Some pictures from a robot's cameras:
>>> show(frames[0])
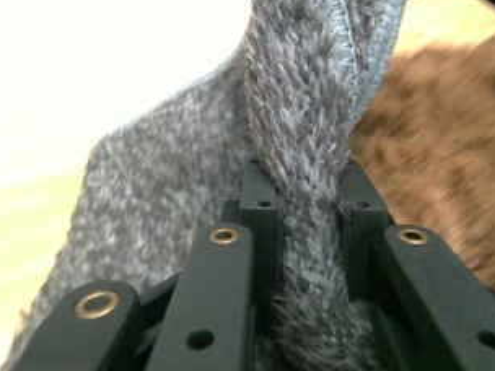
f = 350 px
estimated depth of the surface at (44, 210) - 20.7 cm.
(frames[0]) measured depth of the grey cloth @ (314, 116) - 9.4 cm.
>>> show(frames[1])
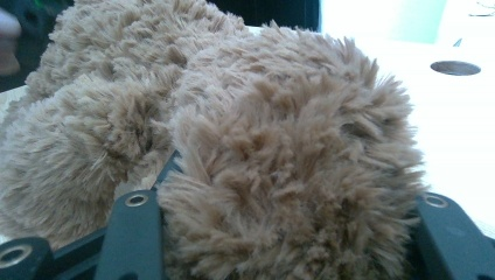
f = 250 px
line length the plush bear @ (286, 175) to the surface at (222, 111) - 2.7 cm.
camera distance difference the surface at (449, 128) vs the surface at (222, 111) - 13.9 cm.
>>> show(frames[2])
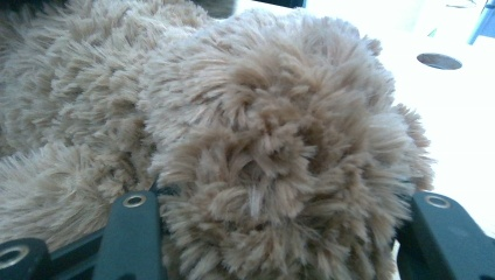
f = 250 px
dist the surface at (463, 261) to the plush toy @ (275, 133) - 4.9 cm.
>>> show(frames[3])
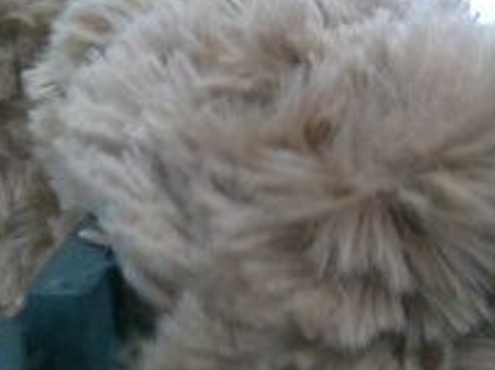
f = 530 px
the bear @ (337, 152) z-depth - 7.1 cm.
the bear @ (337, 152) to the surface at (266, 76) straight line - 1.6 cm.
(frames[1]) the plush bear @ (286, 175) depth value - 7.0 cm.
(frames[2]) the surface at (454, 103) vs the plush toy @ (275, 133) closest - The plush toy @ (275, 133).
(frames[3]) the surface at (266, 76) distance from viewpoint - 7.7 cm.
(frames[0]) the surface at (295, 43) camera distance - 9.8 cm.
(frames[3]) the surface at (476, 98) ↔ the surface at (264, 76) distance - 2.9 cm.
